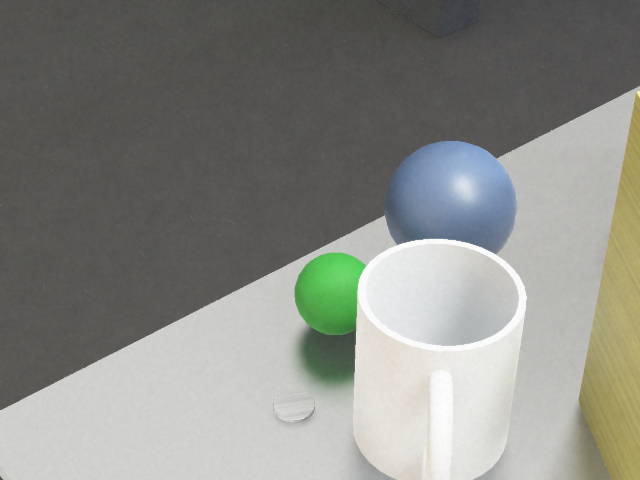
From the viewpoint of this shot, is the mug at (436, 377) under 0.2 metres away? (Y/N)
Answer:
N
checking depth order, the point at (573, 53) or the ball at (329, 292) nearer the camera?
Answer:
The ball at (329, 292)
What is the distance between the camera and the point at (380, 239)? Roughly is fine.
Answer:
Approx. 0.7 metres
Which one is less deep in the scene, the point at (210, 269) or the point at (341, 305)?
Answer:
The point at (341, 305)
